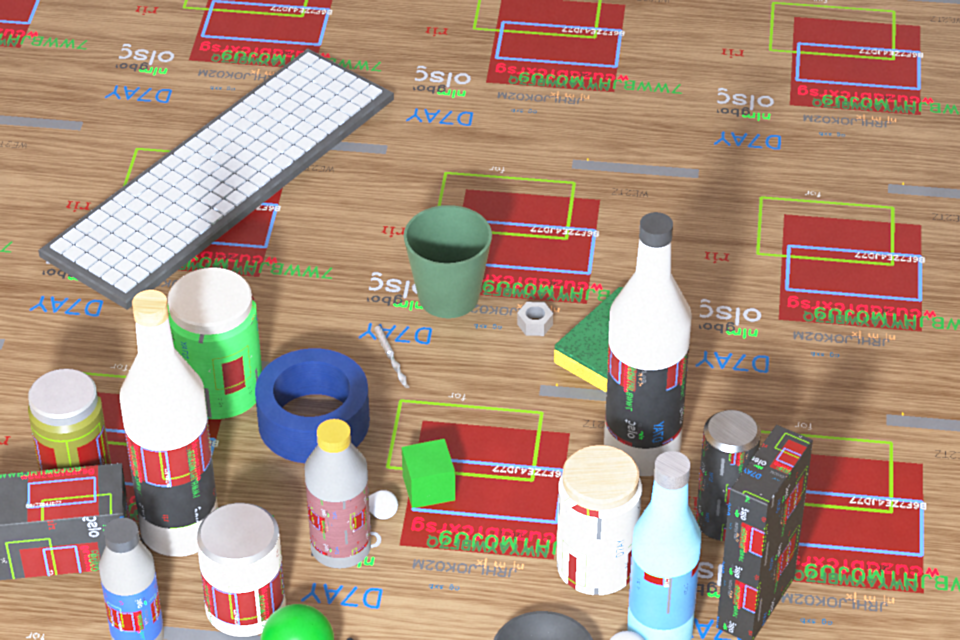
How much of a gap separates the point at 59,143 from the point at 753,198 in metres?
0.78

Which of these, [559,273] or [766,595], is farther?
[559,273]

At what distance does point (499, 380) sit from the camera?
252.7cm

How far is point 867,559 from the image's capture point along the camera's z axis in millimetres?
2359

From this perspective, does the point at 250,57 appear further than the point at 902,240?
Yes

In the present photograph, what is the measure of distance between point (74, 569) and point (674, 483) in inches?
23.48

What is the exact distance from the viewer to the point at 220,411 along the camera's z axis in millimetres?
2475

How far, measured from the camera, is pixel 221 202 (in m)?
2.69

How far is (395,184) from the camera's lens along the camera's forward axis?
273.9 cm

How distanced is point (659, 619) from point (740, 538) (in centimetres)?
11.0

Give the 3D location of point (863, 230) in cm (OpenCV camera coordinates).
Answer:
(41.3, -9.6, 268.4)

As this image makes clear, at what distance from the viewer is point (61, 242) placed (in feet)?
8.69

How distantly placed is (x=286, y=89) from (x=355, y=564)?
0.69 meters

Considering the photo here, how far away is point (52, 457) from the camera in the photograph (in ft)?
7.73

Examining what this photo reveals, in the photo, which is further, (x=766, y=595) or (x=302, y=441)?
(x=302, y=441)

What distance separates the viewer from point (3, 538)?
90.68 inches

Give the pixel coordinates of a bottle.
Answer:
(129, 584)

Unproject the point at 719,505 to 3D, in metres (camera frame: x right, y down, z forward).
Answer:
(0.225, 0.174, 2.336)
